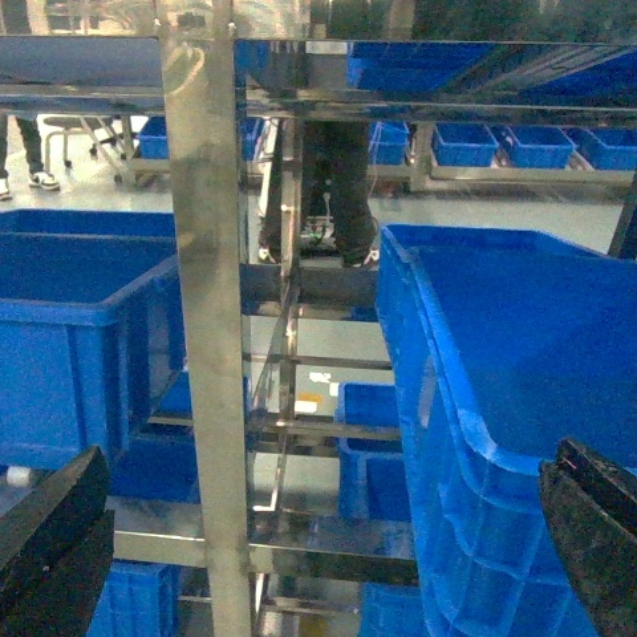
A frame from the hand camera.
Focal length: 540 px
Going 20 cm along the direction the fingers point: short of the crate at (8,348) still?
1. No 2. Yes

2.

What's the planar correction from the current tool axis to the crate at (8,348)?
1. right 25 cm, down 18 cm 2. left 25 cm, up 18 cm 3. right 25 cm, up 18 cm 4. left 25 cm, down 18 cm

4.

